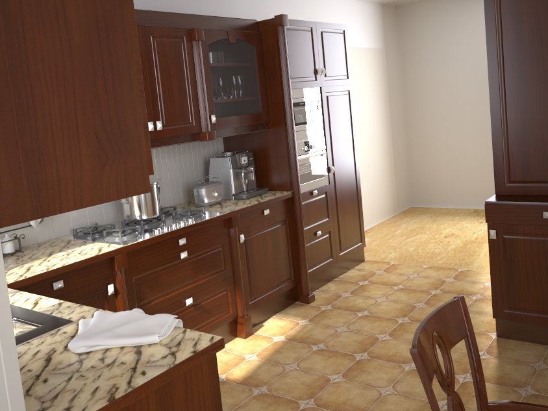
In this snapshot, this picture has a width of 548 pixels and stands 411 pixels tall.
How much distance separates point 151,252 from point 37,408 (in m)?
1.75

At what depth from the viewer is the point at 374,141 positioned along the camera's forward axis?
6418 mm

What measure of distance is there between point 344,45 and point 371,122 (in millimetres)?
1771

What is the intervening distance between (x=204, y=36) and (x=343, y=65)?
5.07 ft

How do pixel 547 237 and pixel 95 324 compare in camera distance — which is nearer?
pixel 95 324

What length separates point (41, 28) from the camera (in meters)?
1.16

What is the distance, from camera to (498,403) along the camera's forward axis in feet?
4.66

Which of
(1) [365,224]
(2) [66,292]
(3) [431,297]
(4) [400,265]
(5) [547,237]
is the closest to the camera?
(2) [66,292]

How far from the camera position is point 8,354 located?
1.05m

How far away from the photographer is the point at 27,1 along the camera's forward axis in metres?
1.13

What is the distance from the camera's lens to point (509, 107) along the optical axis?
3167 millimetres

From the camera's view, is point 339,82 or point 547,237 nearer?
point 547,237

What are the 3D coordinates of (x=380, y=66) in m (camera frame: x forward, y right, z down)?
(6.49, 1.21, -1.58)

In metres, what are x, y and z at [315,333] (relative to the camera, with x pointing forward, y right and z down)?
(3.64, 0.25, 0.79)

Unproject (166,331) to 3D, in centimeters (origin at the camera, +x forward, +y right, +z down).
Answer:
(168, -31, 36)

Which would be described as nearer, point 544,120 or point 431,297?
point 544,120

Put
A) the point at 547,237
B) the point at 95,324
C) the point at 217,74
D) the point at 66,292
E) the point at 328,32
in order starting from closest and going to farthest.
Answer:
the point at 95,324 < the point at 66,292 < the point at 547,237 < the point at 217,74 < the point at 328,32

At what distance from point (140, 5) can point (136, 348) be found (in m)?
2.71

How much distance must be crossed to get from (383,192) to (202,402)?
208 inches

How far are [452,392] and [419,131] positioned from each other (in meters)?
6.01

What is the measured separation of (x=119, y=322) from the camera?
174cm

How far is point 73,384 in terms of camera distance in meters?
1.43

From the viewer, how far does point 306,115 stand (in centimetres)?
425
